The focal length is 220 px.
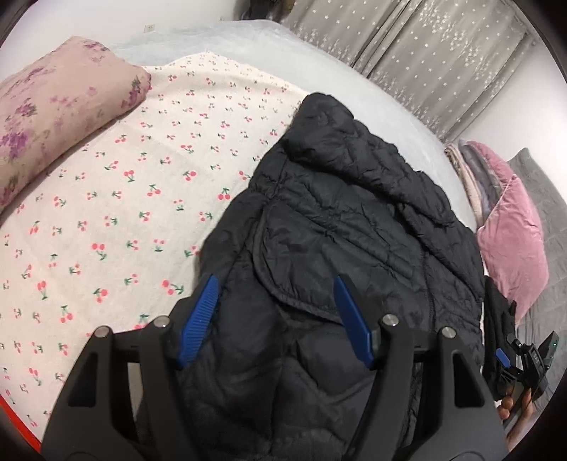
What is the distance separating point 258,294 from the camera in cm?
15.5

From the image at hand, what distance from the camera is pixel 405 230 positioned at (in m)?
0.284

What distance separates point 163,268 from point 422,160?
78.6cm

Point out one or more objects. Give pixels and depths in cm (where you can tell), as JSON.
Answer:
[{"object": "dark navy quilted jacket", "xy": [354, 227], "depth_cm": 24.1}, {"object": "dusty-pink floral quilt", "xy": [60, 114]}, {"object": "cream bedspread", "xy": [124, 199], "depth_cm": 17.5}, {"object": "plain pink pillow", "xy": [514, 248]}]

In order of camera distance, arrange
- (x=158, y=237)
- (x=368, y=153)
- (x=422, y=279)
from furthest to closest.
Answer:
(x=368, y=153)
(x=422, y=279)
(x=158, y=237)

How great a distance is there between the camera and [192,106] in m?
0.278

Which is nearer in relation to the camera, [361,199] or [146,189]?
[146,189]

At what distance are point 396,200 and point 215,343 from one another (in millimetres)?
304

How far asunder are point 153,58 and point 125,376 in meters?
0.529

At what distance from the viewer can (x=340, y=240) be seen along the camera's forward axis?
8.58 inches

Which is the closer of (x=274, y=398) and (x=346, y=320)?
(x=346, y=320)

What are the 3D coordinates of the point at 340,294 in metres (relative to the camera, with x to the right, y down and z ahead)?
(0.032, 0.034, 0.098)

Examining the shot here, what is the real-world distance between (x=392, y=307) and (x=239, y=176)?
21.9 centimetres

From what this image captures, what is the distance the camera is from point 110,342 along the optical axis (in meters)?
0.054

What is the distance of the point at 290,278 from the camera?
169mm

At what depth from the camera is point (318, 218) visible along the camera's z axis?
0.226 m

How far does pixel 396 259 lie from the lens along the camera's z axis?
23.5 centimetres

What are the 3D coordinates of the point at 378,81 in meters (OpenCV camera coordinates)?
(1.055, -1.448, 1.686)
